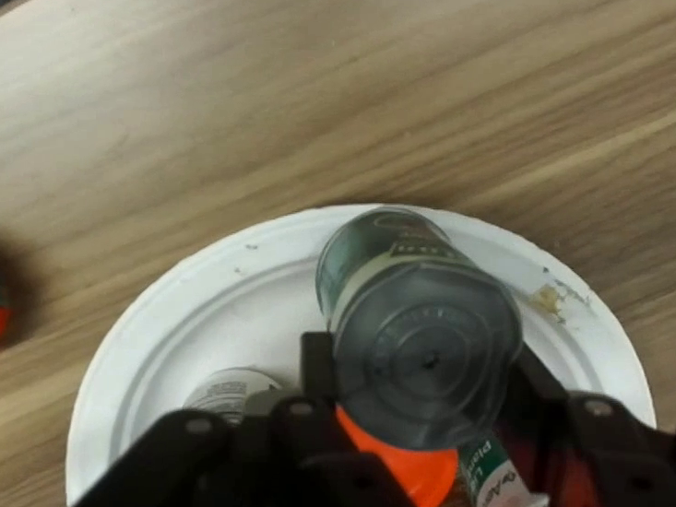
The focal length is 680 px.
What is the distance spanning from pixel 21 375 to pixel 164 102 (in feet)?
0.394

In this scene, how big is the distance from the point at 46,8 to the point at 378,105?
0.113 metres

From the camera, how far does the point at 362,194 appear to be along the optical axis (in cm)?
23.9

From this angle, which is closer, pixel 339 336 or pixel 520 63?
pixel 339 336

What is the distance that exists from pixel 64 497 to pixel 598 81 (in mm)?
256

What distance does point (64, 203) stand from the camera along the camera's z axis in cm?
23.5

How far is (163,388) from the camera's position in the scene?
0.818ft

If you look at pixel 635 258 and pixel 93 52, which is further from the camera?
pixel 635 258

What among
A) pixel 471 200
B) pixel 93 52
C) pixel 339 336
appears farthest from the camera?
pixel 471 200

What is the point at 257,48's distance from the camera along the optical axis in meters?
0.224

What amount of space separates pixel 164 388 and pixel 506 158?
149 millimetres

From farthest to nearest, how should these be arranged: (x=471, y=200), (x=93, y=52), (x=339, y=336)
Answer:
(x=471, y=200) → (x=93, y=52) → (x=339, y=336)

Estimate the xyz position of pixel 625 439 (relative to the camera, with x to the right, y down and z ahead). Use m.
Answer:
(0.049, 0.032, 0.118)

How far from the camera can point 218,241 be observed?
0.718ft

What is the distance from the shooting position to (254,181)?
0.774 ft

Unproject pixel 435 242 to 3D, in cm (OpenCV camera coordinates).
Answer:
(2.4, -0.3, 17.3)

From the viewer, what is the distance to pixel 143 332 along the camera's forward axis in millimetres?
229

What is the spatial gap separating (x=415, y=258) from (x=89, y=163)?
0.135 meters

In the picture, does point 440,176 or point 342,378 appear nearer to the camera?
point 342,378

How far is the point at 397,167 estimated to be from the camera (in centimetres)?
23.7

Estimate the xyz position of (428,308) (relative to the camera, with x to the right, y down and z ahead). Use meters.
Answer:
(0.019, 0.012, 0.148)

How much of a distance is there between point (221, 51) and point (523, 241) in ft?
0.384

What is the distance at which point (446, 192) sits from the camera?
24.0cm
